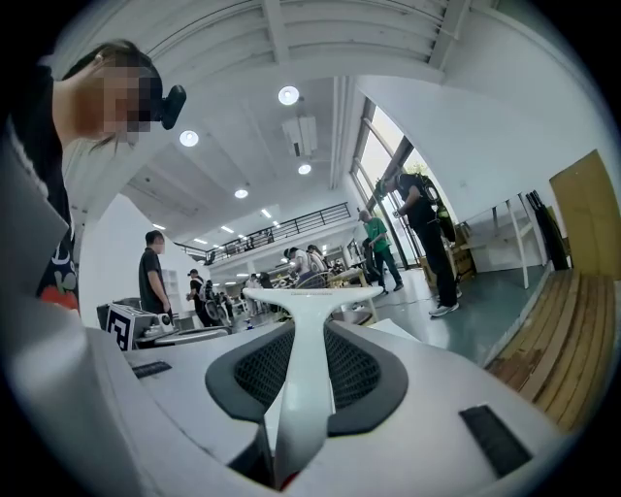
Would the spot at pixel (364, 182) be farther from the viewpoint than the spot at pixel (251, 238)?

no

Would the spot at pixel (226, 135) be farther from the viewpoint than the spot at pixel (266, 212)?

no

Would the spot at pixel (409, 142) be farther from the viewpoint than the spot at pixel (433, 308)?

yes

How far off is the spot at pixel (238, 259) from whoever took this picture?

Roughly 5.96m from the viewpoint.

